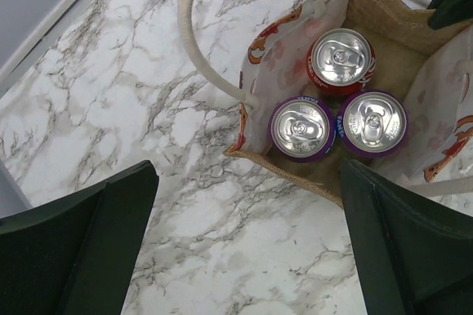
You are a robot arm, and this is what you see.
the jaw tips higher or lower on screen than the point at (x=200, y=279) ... higher
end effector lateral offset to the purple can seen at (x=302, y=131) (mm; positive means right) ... +45
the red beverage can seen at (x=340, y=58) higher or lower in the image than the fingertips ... higher
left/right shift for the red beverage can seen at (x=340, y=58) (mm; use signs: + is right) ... +79
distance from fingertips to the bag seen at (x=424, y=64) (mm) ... 305
